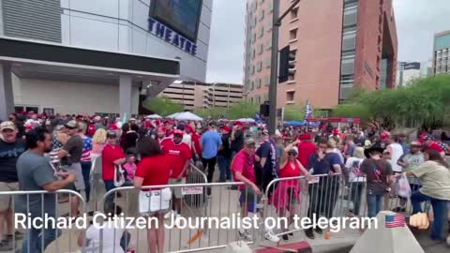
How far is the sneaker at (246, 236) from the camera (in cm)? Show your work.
Edges: (239, 235), (251, 235)
True span across the view ≈ 19.4 cm
Span in pixels = 251 - 239 = 12 px
Focal length ≈ 310 px
Distance from the camera = focal length · true span / span in pixels = 310 · 19.4 / 12 = 501.2 cm
